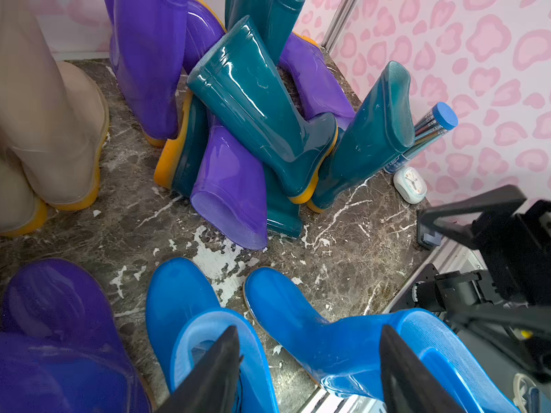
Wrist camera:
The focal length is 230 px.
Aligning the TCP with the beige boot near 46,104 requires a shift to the left.
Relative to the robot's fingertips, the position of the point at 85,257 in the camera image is higher.
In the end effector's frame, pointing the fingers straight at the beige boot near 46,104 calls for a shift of 0.245m to the left and 0.071m up.
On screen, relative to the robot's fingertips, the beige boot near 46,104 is higher.
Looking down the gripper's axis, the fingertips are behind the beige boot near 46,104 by 0.171m.
